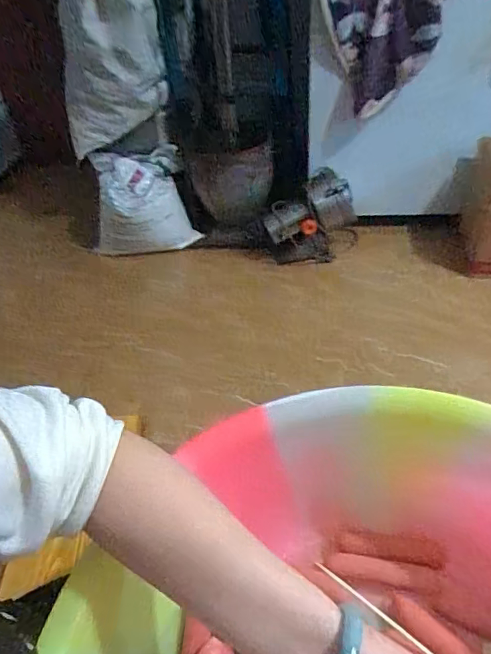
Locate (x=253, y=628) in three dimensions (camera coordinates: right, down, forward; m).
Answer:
(0.005, 0.179, 0.279)

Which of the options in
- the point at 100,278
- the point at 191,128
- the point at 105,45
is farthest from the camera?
the point at 100,278

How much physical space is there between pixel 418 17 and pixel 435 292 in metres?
0.824

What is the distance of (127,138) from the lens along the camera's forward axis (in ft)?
5.650

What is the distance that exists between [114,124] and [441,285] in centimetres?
122.4

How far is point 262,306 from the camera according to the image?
1610 mm

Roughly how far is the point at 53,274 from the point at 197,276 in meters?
0.573

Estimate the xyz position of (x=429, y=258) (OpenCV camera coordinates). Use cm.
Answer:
(61.2, -22.9, 160.3)

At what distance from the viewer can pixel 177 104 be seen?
5.343 ft

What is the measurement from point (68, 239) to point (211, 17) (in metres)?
0.970

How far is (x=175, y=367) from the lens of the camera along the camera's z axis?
156.4 centimetres

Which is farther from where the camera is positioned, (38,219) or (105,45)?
(38,219)

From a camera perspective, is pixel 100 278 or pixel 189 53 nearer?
pixel 189 53

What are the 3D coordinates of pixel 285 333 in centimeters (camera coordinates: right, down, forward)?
(12.6, 2.2, 152.3)

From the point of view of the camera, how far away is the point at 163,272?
1844 millimetres

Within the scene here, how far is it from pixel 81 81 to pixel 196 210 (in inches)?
21.79

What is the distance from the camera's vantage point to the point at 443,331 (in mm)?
1412

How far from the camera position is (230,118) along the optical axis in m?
1.686

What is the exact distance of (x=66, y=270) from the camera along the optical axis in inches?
74.50

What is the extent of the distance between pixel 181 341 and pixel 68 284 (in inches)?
22.58

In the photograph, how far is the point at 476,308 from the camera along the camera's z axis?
142.4 cm

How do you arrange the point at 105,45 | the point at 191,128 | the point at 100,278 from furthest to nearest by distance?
the point at 100,278, the point at 191,128, the point at 105,45

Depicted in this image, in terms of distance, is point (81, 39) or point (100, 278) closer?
point (81, 39)
